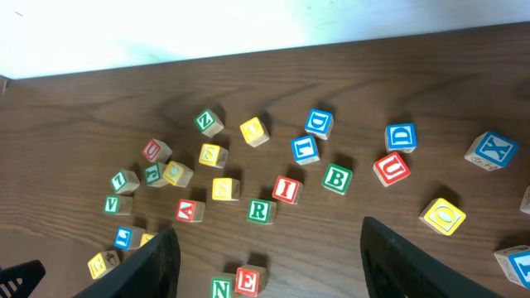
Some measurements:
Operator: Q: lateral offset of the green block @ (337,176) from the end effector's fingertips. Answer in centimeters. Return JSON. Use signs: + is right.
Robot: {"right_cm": 9.2}
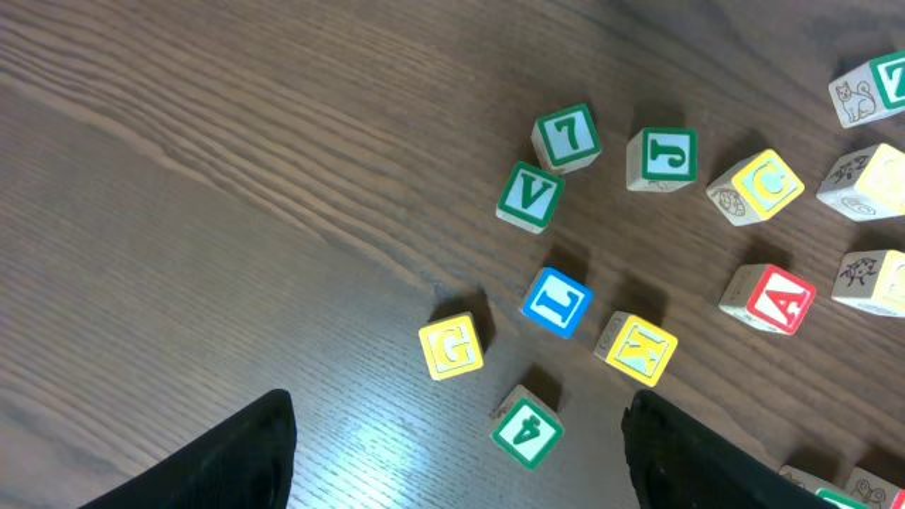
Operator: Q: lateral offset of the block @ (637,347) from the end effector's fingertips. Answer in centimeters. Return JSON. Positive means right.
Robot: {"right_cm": 9.9}
